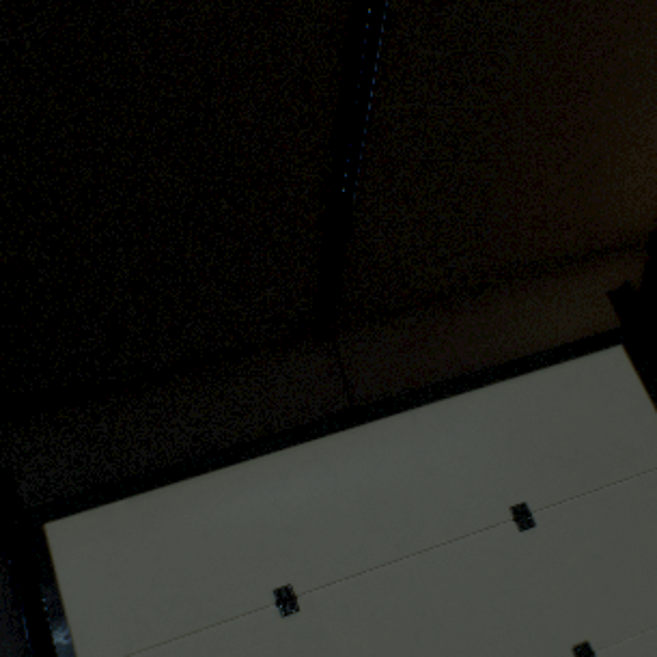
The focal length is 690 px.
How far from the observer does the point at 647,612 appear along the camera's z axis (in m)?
2.25

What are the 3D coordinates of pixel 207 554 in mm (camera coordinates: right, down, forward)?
(-409, 776, 2241)

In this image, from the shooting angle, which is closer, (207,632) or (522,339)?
(207,632)

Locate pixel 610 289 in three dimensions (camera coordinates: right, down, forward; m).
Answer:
(1.17, -0.13, 2.93)

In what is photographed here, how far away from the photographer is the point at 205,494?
235 centimetres

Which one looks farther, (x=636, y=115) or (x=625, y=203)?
(x=625, y=203)

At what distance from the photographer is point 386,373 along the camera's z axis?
266 cm

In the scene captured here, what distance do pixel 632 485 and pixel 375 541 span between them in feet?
3.27

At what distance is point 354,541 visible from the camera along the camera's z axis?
2300 mm

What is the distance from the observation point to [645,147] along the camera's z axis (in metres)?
2.39

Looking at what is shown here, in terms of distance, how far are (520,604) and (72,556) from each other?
1.53 m

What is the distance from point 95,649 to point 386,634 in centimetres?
95

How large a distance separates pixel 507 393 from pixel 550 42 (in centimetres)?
124

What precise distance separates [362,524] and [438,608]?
387 millimetres

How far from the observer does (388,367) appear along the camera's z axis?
2674mm

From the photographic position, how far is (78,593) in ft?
7.04

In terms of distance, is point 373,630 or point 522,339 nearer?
point 373,630

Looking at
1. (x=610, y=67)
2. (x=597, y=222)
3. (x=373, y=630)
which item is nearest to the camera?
(x=610, y=67)

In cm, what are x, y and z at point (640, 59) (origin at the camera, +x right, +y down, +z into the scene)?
(83, -68, 200)

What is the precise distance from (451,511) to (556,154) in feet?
3.95

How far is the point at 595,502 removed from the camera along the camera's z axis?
8.00ft

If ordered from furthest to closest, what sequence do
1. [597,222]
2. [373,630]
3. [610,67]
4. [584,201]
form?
[597,222] > [584,201] > [373,630] > [610,67]

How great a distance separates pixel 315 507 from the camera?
235 cm
